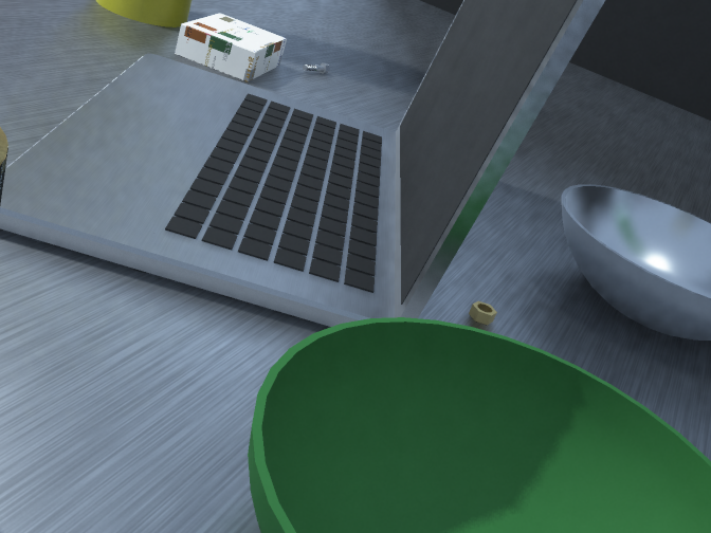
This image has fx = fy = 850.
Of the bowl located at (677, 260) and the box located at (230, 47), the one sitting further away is the box.
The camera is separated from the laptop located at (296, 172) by 22 in.
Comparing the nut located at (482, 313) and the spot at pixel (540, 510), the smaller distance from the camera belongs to the spot at pixel (540, 510).
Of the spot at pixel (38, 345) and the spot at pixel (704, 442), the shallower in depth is the spot at pixel (38, 345).
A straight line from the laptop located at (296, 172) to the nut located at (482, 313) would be 6 in long.
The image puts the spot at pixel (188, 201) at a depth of 18 in.
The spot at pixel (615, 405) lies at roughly 13 in from the camera.
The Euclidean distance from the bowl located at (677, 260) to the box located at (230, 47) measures 16 in.
